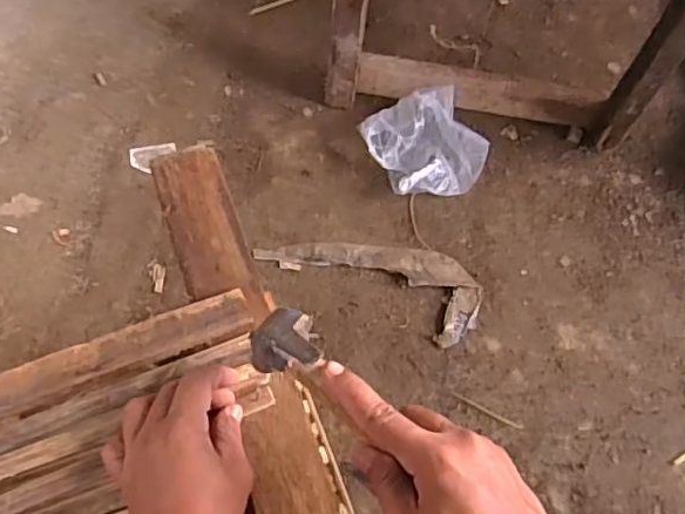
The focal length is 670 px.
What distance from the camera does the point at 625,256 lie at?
1.03 metres

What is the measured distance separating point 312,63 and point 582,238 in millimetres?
531

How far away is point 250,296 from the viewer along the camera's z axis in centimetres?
52.2

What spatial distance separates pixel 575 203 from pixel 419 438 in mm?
789

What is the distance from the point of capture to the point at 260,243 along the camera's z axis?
3.193ft

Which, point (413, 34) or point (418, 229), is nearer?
point (418, 229)

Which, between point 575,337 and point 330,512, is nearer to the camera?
point 330,512

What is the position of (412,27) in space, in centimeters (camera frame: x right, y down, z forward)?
(12.8, -42.1, 122.6)

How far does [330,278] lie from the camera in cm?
95.3

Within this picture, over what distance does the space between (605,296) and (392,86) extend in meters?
0.47

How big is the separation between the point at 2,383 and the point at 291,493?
0.712 ft

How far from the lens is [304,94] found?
111.3 cm

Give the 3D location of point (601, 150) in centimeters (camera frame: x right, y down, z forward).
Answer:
(42.5, -17.4, 110.4)

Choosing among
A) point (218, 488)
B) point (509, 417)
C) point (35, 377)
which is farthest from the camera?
point (509, 417)

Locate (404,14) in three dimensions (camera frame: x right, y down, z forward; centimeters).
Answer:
(11.5, -45.1, 124.4)

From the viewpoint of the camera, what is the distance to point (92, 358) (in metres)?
0.48

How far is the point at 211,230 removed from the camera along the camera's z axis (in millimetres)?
546

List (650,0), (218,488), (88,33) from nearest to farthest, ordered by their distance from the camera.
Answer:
1. (218,488)
2. (88,33)
3. (650,0)

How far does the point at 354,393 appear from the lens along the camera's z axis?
15.30 inches

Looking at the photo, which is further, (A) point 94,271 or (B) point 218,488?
(A) point 94,271

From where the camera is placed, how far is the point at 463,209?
1.03 m

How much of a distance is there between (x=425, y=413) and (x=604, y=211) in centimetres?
77.1

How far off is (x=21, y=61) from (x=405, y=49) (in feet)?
2.15
